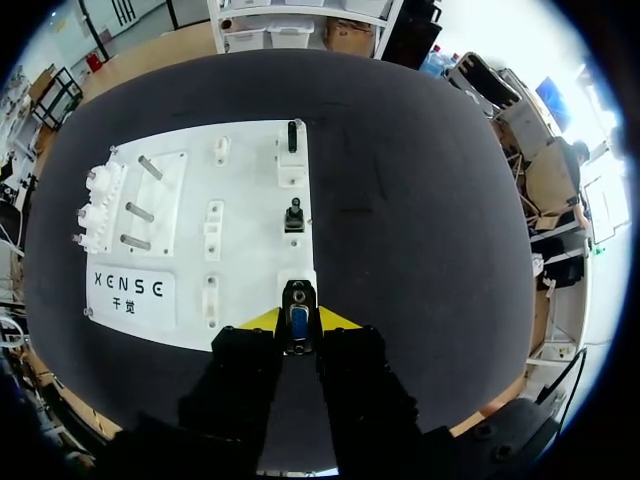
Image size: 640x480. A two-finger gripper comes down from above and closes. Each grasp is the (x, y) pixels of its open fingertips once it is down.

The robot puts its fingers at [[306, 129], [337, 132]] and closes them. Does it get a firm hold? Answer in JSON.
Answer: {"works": false, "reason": "misses"}

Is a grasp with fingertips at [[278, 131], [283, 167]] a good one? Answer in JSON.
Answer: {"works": true}

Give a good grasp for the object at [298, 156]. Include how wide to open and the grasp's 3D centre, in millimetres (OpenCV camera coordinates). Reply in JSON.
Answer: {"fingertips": [[270, 145], [313, 146]], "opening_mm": 42, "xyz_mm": [-16, -86, 196]}

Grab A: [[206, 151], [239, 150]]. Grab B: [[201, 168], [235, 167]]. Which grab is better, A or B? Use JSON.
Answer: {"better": "A", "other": "misses"}

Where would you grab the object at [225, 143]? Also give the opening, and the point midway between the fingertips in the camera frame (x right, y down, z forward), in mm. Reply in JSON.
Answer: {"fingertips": [[209, 150], [236, 149]], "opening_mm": 32, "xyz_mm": [-95, -93, 208]}

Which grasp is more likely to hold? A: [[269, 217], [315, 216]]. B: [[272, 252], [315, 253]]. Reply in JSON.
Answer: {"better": "A", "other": "misses"}

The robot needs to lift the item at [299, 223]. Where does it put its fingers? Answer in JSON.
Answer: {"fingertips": [[271, 221], [313, 220]]}

